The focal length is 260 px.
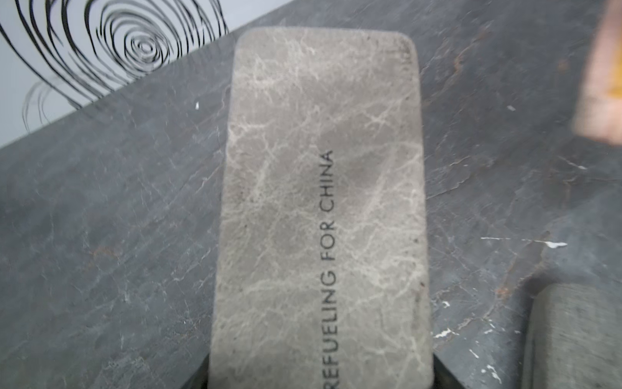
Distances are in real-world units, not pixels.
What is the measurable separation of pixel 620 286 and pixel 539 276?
5.7 cm

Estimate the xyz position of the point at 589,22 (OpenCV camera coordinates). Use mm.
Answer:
(350, -201, 317)

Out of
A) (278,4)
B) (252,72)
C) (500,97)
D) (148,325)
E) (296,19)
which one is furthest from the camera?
(278,4)

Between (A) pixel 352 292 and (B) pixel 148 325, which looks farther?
(B) pixel 148 325

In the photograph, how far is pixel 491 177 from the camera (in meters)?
0.26

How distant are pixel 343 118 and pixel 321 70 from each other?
1.8 cm

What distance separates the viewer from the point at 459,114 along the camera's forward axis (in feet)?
0.98

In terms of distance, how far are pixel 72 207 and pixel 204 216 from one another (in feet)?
0.68

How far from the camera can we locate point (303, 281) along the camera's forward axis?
0.247ft

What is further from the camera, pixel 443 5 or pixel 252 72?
pixel 443 5

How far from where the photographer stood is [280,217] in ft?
0.26

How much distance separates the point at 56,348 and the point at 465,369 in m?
0.40

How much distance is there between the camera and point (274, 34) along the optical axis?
3.77 inches

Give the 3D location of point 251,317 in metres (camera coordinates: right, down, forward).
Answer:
(-0.017, 0.033, 0.073)

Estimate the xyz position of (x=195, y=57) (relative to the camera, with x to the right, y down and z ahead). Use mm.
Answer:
(-196, -218, 466)

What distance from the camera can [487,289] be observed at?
211 millimetres

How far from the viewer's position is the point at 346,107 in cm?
8.9

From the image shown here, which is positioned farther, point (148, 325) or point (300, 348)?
point (148, 325)

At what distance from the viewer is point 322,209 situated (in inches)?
3.17

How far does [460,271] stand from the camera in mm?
222

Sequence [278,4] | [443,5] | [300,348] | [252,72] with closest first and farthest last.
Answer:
[300,348] < [252,72] < [443,5] < [278,4]

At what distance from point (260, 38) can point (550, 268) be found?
0.896 ft

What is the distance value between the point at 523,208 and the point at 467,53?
0.697ft
